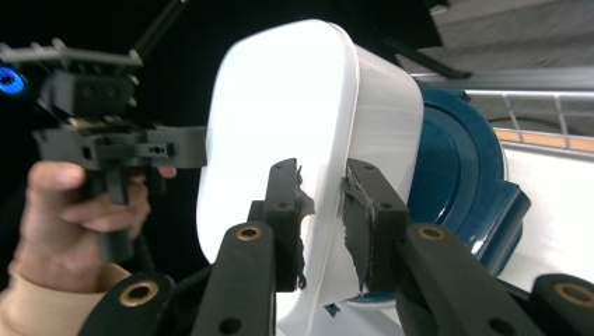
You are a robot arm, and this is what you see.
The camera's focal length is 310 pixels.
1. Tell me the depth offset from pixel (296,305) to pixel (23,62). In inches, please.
3 inches.
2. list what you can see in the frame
A white container, a dark blue plastic piece, black gripper jaws, a hand holding another black gripper device, and a white wire rack.
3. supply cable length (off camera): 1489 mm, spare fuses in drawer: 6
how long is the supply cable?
The supply cable is 1489 mm long.
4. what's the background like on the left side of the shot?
mostly black and dark
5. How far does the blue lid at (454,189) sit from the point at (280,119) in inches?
4 inches.
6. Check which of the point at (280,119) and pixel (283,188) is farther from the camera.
The point at (280,119).
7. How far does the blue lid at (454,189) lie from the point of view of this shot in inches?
6 inches.
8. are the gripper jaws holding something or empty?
They look closed around the rim of the white container.
